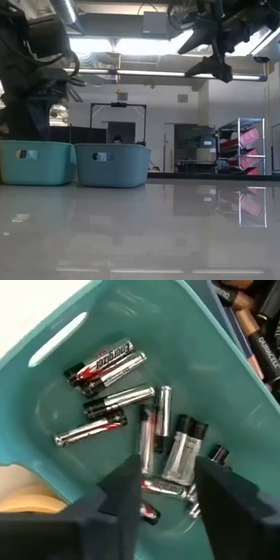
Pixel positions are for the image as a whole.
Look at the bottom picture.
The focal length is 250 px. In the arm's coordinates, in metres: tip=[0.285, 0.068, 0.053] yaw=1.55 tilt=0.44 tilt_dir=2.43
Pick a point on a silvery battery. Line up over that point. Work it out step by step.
Silvery battery: at (181, 451)
Going straight down, the gripper lands at: (128, 451)
Error right in the picture ≈ 0.031 m
Error up in the picture ≈ 0.000 m
Picture right, in the arm's axes = (cos(yaw), sin(yaw)) = (cos(1.55), sin(1.55)) = (0.021, 1.000)
Picture up, in the arm's axes = (-sin(yaw), cos(yaw)) = (-1.000, 0.021)
Move = error right * picture right + error up * picture up = 0.031 * (0.021, 1.000) + 0.000 * (-1.000, 0.021) = (0.001, 0.031) m
New position = tip + move = (0.285, 0.068) + (0.001, 0.031) = (0.286, 0.099) m
Distance to move = sqrt(0.001^2 + 0.031^2) = 0.031 m
Lined up already (within 0.02 m)? 0.031 >= 0.02, so no
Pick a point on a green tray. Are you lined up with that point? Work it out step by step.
Green tray: at (27, 405)
Going straight down, the gripper lands at: (128, 451)
Error right in the picture ≈ -0.057 m
Error up in the picture ≈ 0.028 m
Picture right, in the arm's axes = (cos(yaw), sin(yaw)) = (cos(1.55), sin(1.55)) = (0.021, 1.000)
Picture up, in the arm's axes = (-sin(yaw), cos(yaw)) = (-1.000, 0.021)
Move = error right * picture right + error up * picture up = -0.057 * (0.021, 1.000) + 0.028 * (-1.000, 0.021) = (-0.029, -0.056) m
New position = tip + move = (0.285, 0.068) + (-0.029, -0.056) = (0.256, 0.012) m
Distance to move = sqrt((-0.029)^2 + (-0.056)^2) = 0.063 m
Lined up (within 0.02 m)? 0.063 >= 0.02, so no
